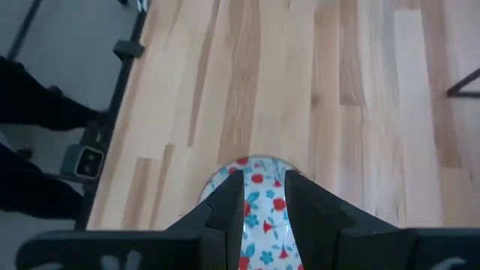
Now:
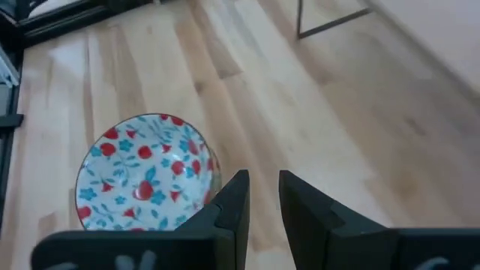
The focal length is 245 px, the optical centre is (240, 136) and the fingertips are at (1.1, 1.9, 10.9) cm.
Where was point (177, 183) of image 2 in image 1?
[273, 217]
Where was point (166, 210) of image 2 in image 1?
[255, 236]
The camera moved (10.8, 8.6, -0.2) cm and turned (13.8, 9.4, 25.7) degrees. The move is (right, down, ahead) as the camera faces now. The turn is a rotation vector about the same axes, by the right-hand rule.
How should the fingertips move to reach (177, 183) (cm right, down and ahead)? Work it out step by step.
In image 1: (273, 217)
Lens distortion: small
Corrected for the turn = (273, 217) rotated by (-13.8, -9.4, -25.7) degrees = (283, 269)
Parallax in x = 283 - 177 = 106 px
Pixels from centre = 283 - 240 = 43 px
Depth = (focal length * move right - pixels from centre * move ahead) / parallax = (245 * 10.8 - 43 * (-0.2)) / 106 = (2646 - (-8.6)) / 106 = 2654.6 / 106 = 25.0 cm
Right of the camera = (x - centre x) * depth / focal length = (177 - 240) * 25.0 / 245 = -6.4 cm
Down from the camera = (y - centre y) * depth / focal length = (183 - 136) * 25.0 / 245 = 4.8 cm
From the fingertips = (right, down, depth) - fingertips = (-6.4, 4.8, 25.0) - (1.1, 1.9, 10.9) = (-7.5, 2.9, 14.1) cm
Between the fingers? no
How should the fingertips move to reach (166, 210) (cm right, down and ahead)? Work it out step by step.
In image 1: (255, 236)
Lens distortion: small
Corrected for the turn = (255, 236) rotated by (-13.8, -9.4, -25.7) degrees = (277, 300)
Parallax in x = 277 - 166 = 111 px
Pixels from centre = 277 - 240 = 37 px
Depth = (focal length * move right - pixels from centre * move ahead) / parallax = (245 * 10.8 - 37 * (-0.2)) / 111 = (2646 - (-7.4)) / 111 = 2653.4 / 111 = 23.9 cm
Right of the camera = (x - centre x) * depth / focal length = (166 - 240) * 23.9 / 245 = -7.2 cm
Down from the camera = (y - centre y) * depth / focal length = (210 - 136) * 23.9 / 245 = 7.2 cm
From the fingertips = (right, down, depth) - fingertips = (-7.2, 7.2, 23.9) - (1.1, 1.9, 10.9) = (-8.3, 5.3, 13.0) cm
Between the fingers? no
